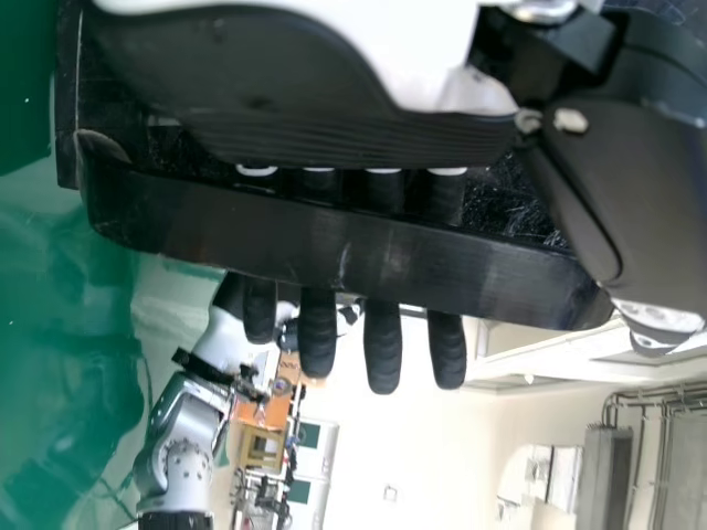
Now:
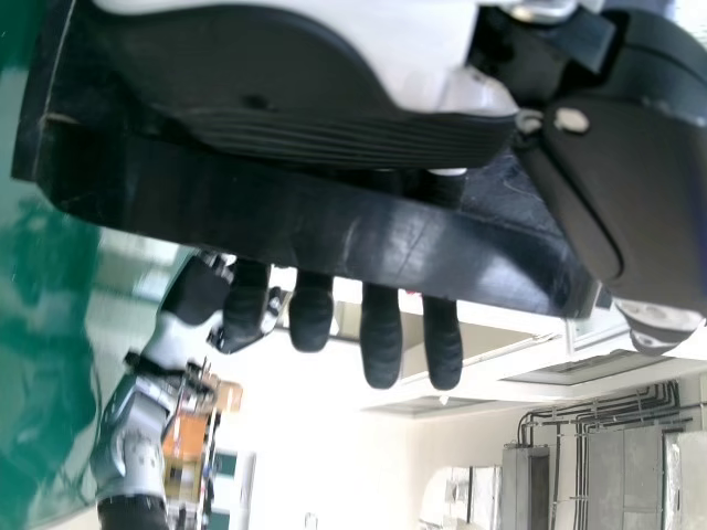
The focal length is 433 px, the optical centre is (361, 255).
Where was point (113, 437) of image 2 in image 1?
[156, 446]
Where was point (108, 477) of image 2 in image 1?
[149, 490]
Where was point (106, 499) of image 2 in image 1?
[146, 515]
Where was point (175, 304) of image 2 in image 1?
[226, 298]
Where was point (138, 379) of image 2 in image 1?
[186, 381]
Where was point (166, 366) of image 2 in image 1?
[218, 365]
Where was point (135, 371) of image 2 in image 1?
[184, 371]
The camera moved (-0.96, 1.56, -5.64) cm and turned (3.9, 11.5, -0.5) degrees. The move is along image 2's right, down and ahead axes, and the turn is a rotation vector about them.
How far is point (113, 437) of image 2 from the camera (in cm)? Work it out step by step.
Same point in image 1: (156, 446)
Lens distortion: too large to triangulate
Depth: about 29.8 cm
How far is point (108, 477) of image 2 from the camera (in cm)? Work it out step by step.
Same point in image 1: (149, 490)
Lens distortion: too large to triangulate
Depth: about 27.6 cm
